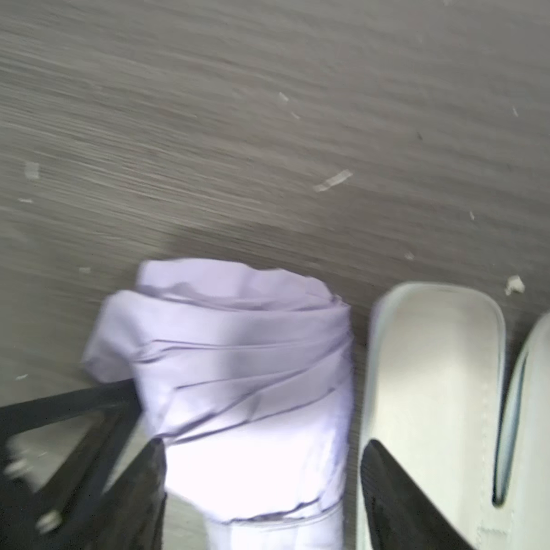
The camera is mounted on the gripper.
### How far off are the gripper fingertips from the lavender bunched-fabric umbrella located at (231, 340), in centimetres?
About 5.6cm.

